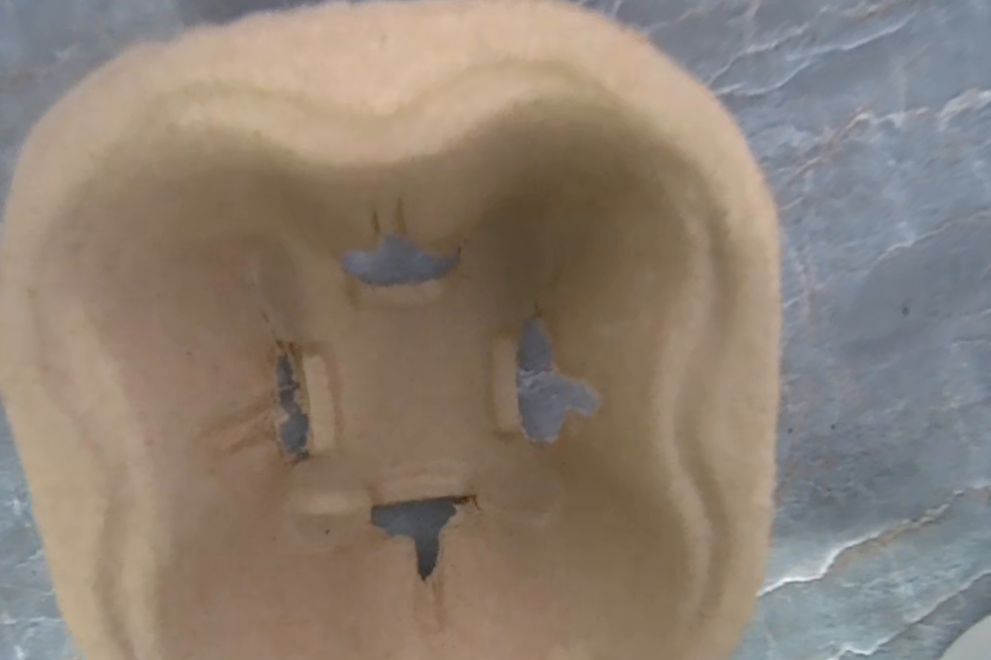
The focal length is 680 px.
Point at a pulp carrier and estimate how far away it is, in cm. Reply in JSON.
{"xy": [395, 431], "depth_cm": 13.0}
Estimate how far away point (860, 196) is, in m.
0.134
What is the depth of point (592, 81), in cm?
7.6
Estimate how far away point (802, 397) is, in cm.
14.1
